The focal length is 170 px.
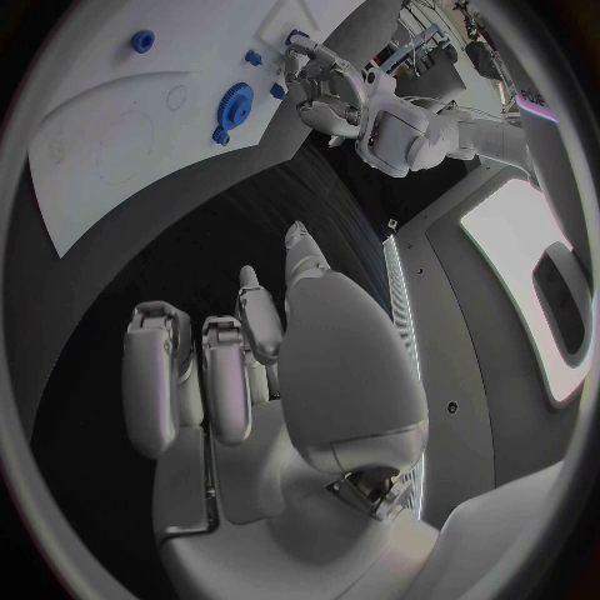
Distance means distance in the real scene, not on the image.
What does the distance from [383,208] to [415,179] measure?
718 mm

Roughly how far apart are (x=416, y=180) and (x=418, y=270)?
4.297 feet

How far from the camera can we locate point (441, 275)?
1.61m

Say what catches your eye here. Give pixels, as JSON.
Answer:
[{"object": "gear", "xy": [234, 104]}]

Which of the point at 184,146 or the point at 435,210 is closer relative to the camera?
the point at 184,146

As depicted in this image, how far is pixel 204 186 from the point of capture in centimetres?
28.0

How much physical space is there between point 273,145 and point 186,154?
347 millimetres

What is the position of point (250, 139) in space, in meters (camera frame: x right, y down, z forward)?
(-0.095, -0.273, 0.292)

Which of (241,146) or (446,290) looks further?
(446,290)

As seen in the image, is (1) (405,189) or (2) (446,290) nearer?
(2) (446,290)

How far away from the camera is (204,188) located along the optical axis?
28.2 centimetres

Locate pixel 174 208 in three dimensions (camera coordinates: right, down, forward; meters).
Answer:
(-0.209, -0.126, 0.232)

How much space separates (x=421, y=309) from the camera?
66.61 inches

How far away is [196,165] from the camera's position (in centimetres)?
21.5

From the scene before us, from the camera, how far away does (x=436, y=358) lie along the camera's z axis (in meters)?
1.28

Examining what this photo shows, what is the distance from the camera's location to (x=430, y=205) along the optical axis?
2243mm

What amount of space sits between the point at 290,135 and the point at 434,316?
6.454 feet

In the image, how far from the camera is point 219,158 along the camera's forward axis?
0.26m
